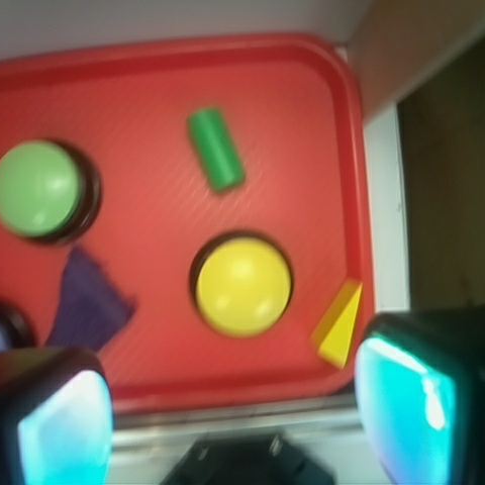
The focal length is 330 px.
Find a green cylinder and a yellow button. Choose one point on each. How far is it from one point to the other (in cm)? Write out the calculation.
Green cylinder: at (215, 149), depth ≈ 25.2 cm
Yellow button: at (241, 284), depth ≈ 25.1 cm
Difference in the image plane ≈ 10.4 cm
Depth difference = 25.2 − 25.1 = 0.1 cm
Total distance = √(difference in the image plane² + depth difference²) = √(10.4² + 0.1²) = 10.4 cm
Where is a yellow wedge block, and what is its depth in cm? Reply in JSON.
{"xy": [341, 323], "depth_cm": 26.5}
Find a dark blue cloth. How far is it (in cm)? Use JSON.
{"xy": [88, 303], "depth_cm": 26.9}
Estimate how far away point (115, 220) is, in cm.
27.7
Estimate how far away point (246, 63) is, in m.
0.278
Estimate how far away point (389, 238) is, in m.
0.289
